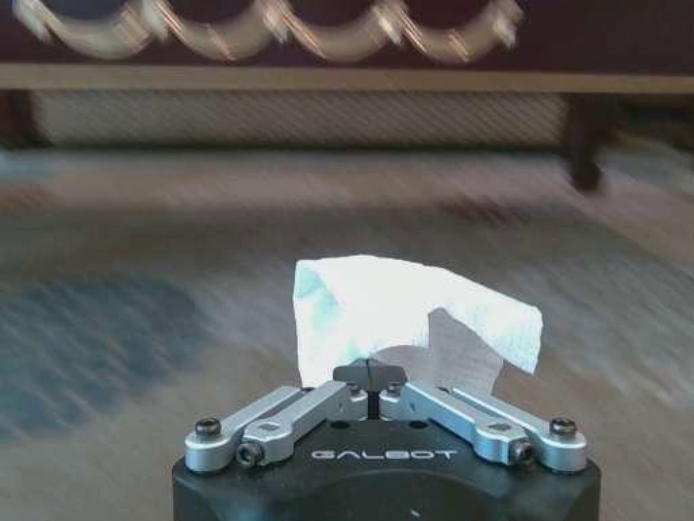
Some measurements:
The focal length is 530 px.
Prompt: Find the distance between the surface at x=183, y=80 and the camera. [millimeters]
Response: about 573mm

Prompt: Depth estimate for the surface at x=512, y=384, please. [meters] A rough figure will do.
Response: about 0.63m

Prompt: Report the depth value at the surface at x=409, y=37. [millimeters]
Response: about 570mm

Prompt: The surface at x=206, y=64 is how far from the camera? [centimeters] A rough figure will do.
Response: about 57cm

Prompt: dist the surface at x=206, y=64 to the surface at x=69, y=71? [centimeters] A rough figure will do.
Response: about 14cm

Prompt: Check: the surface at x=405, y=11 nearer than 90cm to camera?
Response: yes

